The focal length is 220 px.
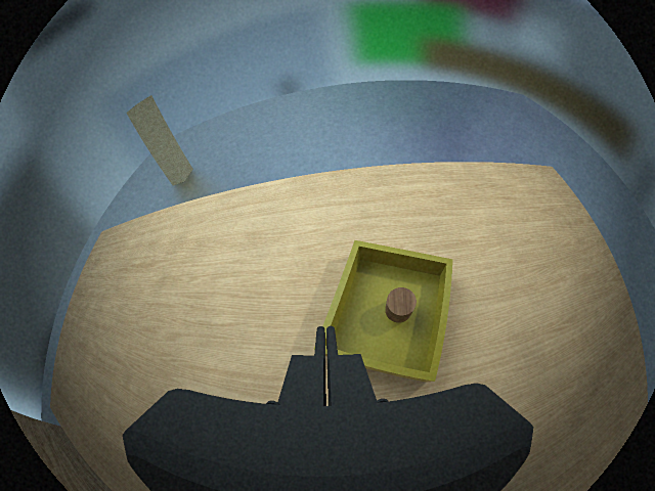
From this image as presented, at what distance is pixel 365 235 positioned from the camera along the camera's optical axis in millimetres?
331

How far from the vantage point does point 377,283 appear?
27.9 cm

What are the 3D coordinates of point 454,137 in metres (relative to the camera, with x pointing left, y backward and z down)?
(-1.286, -1.806, -1.090)

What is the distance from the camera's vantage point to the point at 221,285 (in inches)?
12.68

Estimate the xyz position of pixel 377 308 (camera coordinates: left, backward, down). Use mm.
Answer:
(-61, -260, 77)

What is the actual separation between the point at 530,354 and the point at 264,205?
0.503 metres

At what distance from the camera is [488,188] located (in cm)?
34.6

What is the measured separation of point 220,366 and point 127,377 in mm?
235

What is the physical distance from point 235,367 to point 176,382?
0.376ft

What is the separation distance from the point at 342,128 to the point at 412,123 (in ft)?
2.594

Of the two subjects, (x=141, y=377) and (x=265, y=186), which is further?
(x=265, y=186)

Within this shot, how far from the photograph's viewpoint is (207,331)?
0.278 meters

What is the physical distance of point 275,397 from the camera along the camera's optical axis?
21.5 centimetres

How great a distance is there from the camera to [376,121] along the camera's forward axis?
219.0 centimetres

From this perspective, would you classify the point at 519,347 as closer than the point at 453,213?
Yes

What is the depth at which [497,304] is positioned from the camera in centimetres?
22.7
